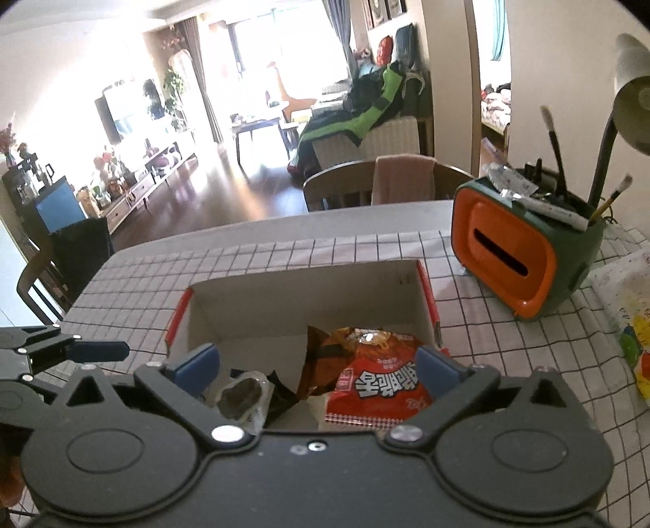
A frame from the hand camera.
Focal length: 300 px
1. Quick one: the open cardboard box located at (309, 300) or the white cloth located at (284, 252), which is farther out from the camera?
(A) the white cloth
(B) the open cardboard box
A
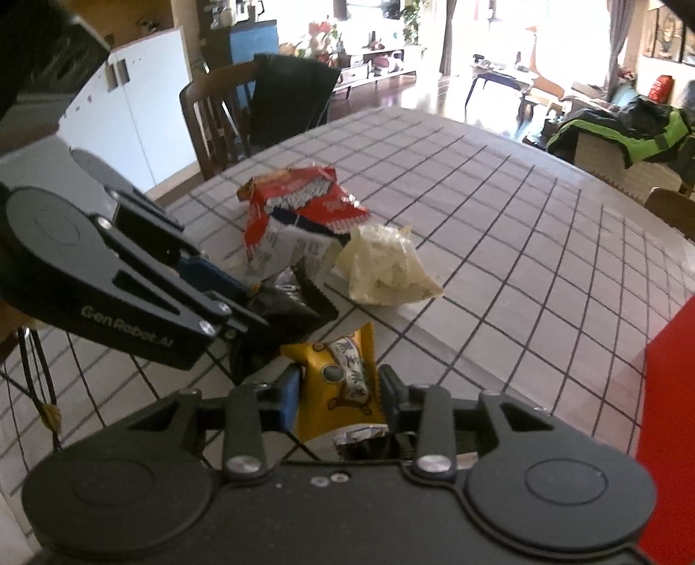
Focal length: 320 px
2. Quick one: the spot at (258, 68) or the spot at (431, 93), which is farther out from the camera?
(A) the spot at (258, 68)
(B) the spot at (431, 93)
B
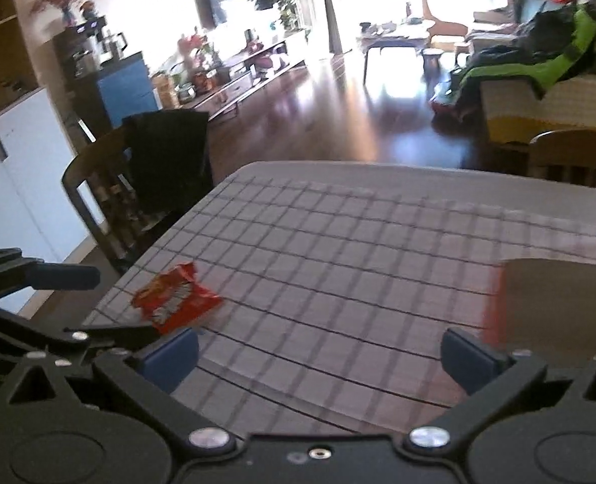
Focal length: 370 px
3. Quick one: the red snack packet located at (177, 298) or the spot at (148, 79), which is farther out from the camera?
(A) the spot at (148, 79)
(B) the red snack packet located at (177, 298)
A
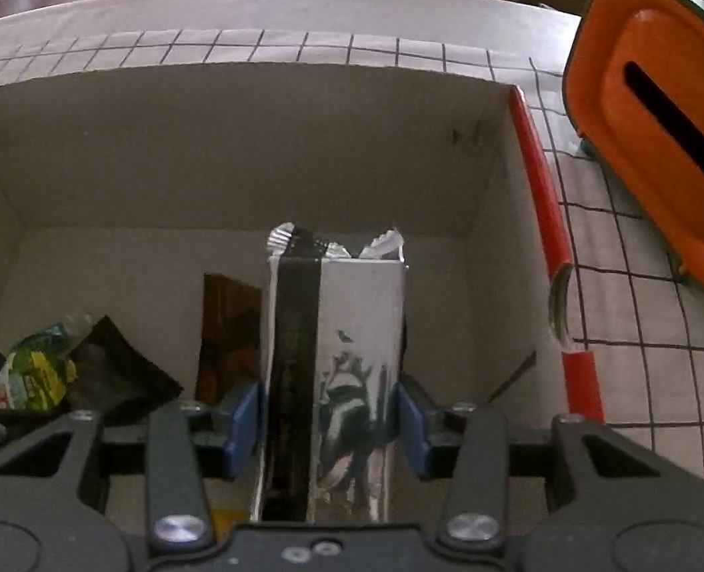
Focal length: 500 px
4. Quick one: the spot at (102, 131) or the tabletop located at (673, 350), which is farther out from the camera?
(A) the tabletop located at (673, 350)
(B) the spot at (102, 131)
A
